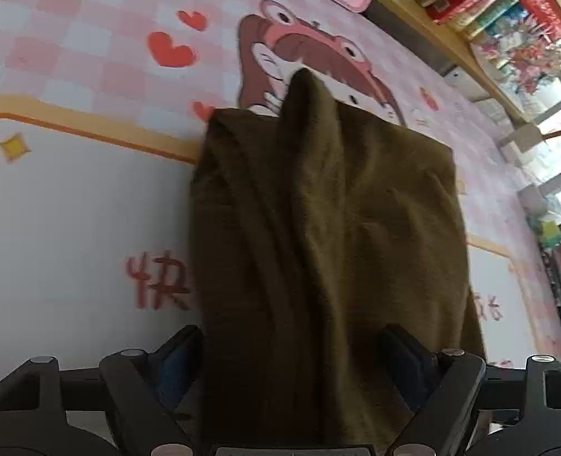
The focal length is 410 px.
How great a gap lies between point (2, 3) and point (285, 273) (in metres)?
0.217

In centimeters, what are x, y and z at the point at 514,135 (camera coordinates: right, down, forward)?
(39.8, -16.0, 61.3)

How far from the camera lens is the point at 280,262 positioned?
12.5cm

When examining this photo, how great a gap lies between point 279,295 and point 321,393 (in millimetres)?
31

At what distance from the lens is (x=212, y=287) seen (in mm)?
129

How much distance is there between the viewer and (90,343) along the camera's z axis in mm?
136

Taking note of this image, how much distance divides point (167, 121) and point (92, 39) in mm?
70

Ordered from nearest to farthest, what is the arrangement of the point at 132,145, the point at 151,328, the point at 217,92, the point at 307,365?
the point at 307,365, the point at 151,328, the point at 132,145, the point at 217,92

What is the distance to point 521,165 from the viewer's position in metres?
0.603

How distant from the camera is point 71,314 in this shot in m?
0.136

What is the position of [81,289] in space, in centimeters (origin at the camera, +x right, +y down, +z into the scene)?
(-7.6, 2.3, 14.3)

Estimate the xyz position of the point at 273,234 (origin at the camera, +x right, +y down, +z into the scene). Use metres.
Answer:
(-0.002, 0.002, 0.130)

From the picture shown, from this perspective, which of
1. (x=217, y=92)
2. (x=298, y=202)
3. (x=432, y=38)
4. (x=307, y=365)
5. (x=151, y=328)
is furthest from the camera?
(x=432, y=38)

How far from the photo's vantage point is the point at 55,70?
175 millimetres

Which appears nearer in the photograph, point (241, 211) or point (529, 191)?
point (241, 211)

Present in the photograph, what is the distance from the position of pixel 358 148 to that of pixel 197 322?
0.345 feet

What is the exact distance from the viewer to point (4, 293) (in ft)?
0.404

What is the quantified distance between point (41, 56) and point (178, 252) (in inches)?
4.97

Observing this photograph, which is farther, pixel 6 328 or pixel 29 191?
pixel 29 191

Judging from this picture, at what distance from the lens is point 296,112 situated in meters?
0.155

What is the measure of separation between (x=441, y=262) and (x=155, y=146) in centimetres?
14.3

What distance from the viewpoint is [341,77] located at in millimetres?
353
